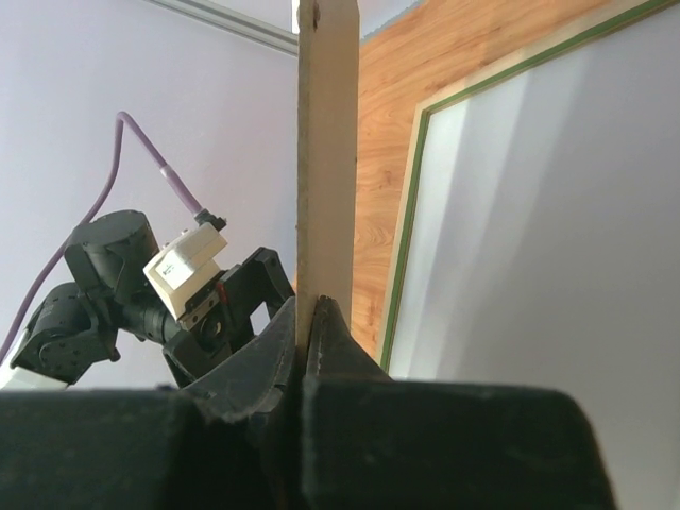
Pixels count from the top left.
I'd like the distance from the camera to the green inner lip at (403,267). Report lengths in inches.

~20.6 inches

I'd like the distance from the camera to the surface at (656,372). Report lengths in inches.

~10.7 inches

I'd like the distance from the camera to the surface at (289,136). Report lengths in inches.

~36.4 inches

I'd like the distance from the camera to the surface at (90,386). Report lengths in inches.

~33.4 inches

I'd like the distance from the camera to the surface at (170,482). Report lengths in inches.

~1.3 inches

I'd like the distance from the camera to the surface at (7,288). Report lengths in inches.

~30.2 inches

